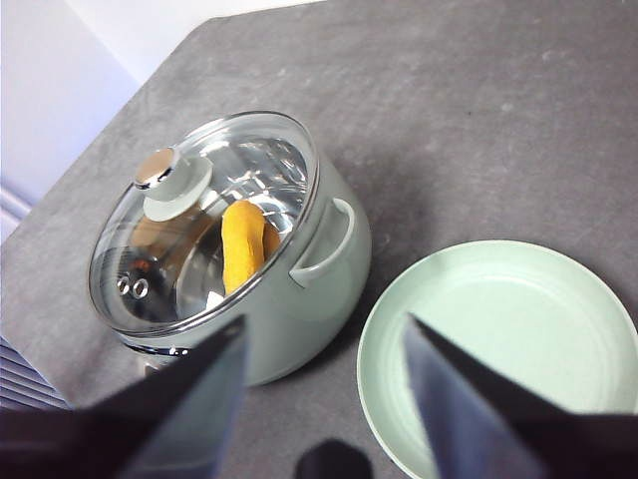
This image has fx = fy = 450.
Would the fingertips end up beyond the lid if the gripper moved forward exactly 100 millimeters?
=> no
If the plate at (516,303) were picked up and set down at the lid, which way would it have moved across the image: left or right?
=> left
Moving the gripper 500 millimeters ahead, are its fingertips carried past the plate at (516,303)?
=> yes
